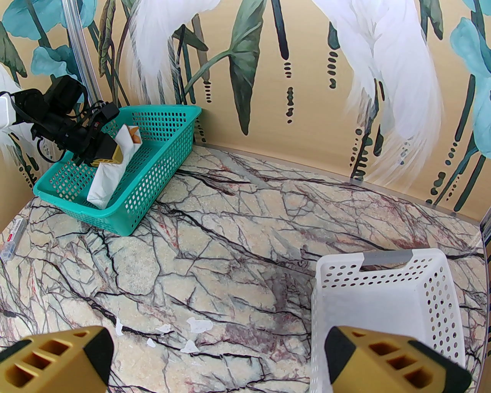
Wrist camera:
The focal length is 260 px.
Estimate the straight-line distance from the gripper tips to the white basket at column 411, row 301.
A: 16.9 centimetres
B: 7.9 centimetres
C: 77.4 centimetres
D: 36.1 centimetres
D
